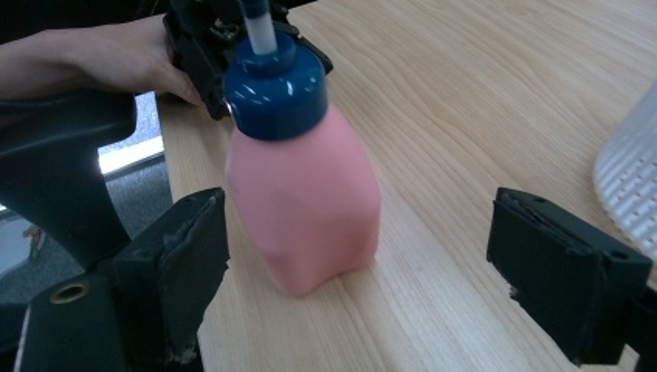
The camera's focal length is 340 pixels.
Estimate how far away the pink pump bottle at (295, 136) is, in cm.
13.8
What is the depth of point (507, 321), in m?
0.18
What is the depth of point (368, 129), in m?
0.28
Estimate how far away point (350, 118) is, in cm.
29.3
